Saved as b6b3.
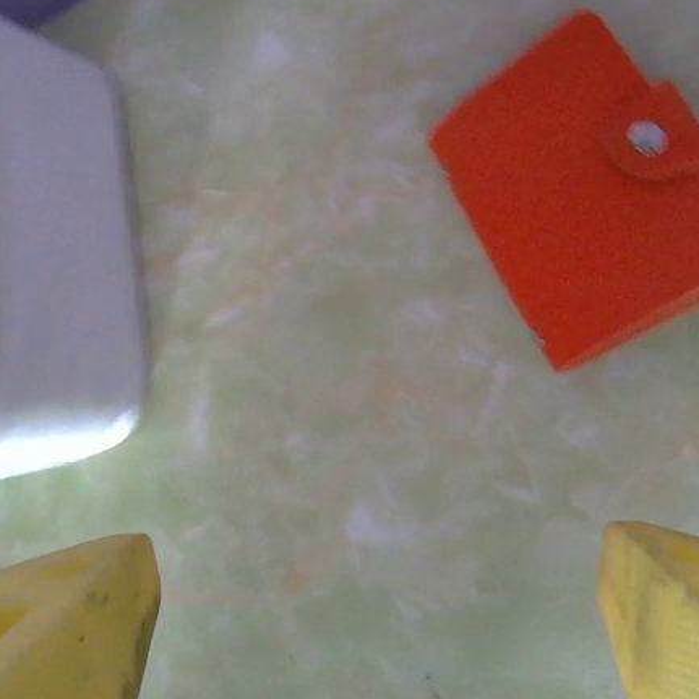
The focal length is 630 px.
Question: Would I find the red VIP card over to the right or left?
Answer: right

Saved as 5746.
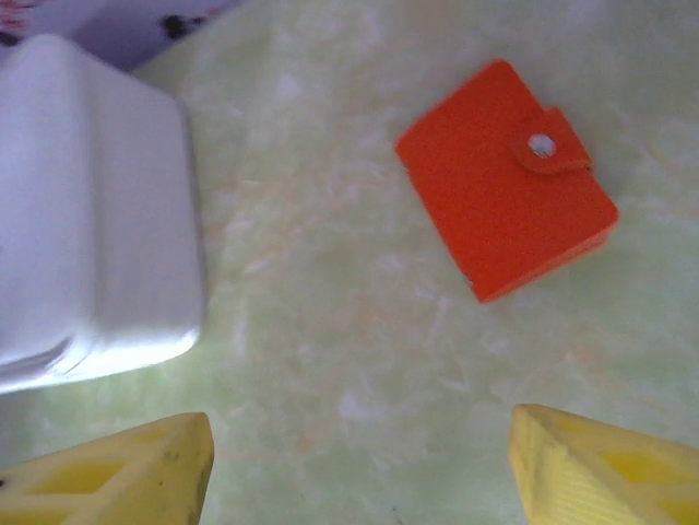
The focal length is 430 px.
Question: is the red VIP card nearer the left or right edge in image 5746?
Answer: right

